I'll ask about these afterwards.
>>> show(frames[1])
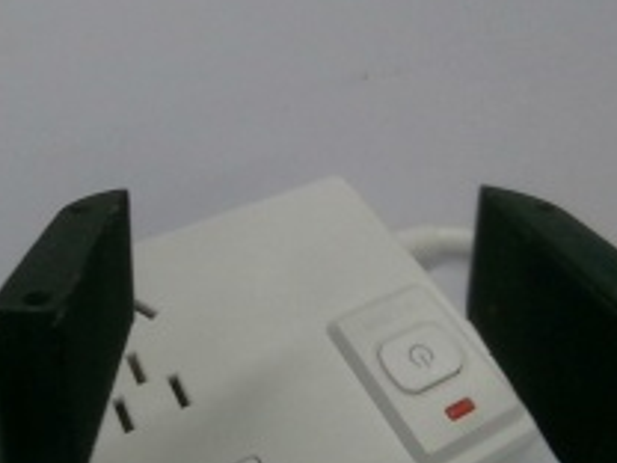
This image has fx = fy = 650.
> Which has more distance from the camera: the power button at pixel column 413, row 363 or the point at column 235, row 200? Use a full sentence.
Of the point at column 235, row 200 and the power button at pixel column 413, row 363, the one with the larger depth is the point at column 235, row 200.
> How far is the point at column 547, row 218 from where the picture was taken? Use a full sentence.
Relative to the camera, the point at column 547, row 218 sits at a depth of 9.5 centimetres.
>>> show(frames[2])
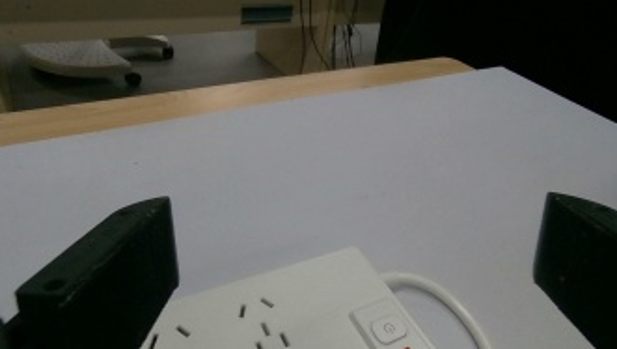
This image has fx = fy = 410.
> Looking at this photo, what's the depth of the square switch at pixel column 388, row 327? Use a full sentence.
The scene depth at the square switch at pixel column 388, row 327 is 20.8 centimetres.
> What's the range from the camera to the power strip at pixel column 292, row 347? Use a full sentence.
Looking through the camera, the power strip at pixel column 292, row 347 is about 19.3 centimetres away.
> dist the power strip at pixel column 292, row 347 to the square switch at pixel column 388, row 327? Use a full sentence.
The direct distance between the power strip at pixel column 292, row 347 and the square switch at pixel column 388, row 327 works out to 5.2 centimetres.
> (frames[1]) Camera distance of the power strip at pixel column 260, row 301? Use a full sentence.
Relative to the camera, the power strip at pixel column 260, row 301 sits at a depth of 15.7 centimetres.
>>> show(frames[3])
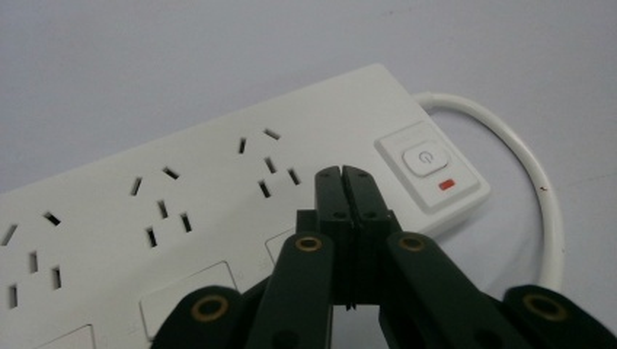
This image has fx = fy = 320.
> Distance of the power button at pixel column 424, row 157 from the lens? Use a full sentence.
The distance between the lens and the power button at pixel column 424, row 157 is 13.1 centimetres.
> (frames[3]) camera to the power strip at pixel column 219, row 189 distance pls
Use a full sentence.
The distance between the camera and the power strip at pixel column 219, row 189 comes out to 12.3 centimetres.
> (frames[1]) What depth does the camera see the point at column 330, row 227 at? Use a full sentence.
The estimated depth of the point at column 330, row 227 from the camera is 17.6 centimetres.
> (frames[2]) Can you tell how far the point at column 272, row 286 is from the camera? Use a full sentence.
Along the camera's viewing axis, the point at column 272, row 286 is 22.2 centimetres out.
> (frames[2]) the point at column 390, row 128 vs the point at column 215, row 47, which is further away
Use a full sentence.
Of the point at column 390, row 128 and the point at column 215, row 47, the one sitting further away is the point at column 215, row 47.
